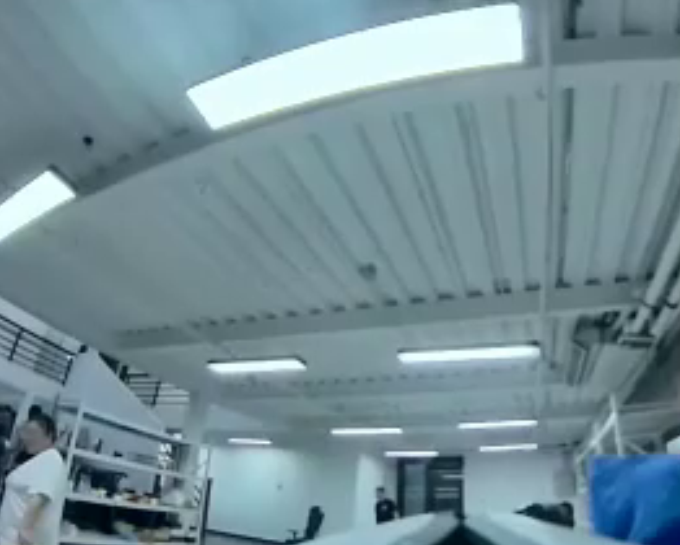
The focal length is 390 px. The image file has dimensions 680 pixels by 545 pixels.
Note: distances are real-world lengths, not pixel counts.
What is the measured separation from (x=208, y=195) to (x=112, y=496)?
11.073ft

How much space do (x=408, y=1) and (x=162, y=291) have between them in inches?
120.21

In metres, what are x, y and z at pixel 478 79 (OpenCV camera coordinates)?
(0.469, -0.718, 1.294)

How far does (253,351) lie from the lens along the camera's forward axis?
4134 millimetres

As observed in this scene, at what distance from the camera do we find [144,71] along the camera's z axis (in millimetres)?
1696

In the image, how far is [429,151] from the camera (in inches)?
73.10

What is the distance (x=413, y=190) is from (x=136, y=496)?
4.319m

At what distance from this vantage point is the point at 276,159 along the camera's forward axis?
205.7 centimetres

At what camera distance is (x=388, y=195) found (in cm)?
215.8

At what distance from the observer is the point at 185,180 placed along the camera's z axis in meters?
2.277

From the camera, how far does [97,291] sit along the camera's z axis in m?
3.667

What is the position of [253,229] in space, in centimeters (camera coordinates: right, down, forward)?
(-56.4, -27.9, 259.0)

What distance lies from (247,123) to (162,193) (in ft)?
3.129

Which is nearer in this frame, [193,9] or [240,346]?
[193,9]

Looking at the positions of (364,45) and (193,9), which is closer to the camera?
(364,45)

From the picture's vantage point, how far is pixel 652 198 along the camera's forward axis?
1.736 m

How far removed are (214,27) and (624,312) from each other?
3.144 m

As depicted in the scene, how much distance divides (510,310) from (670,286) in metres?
1.164

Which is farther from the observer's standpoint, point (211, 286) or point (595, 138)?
point (211, 286)

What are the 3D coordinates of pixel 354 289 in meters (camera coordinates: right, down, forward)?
(0.107, 0.129, 3.056)

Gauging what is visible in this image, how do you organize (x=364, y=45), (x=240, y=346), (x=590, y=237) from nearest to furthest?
(x=364, y=45), (x=590, y=237), (x=240, y=346)

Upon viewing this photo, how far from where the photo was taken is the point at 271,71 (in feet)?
4.124

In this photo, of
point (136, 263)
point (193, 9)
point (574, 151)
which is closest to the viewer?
point (193, 9)
